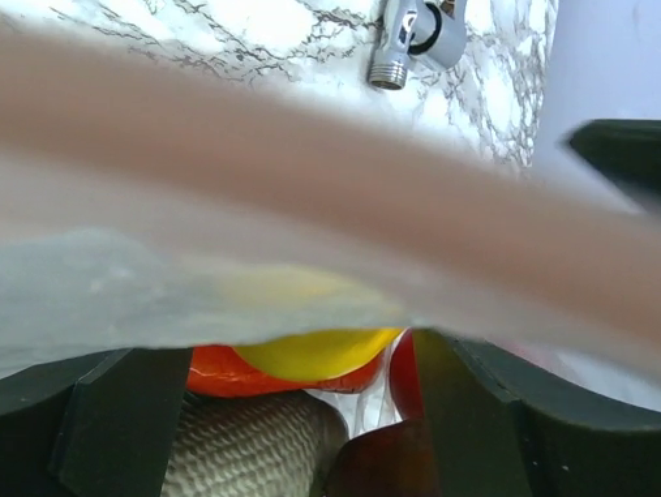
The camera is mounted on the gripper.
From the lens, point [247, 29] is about 20 cm away.
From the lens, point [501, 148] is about 47 cm away.
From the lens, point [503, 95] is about 46 cm away.
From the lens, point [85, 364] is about 9 cm away.
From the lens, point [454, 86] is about 37 cm away.
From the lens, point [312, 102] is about 24 cm away.
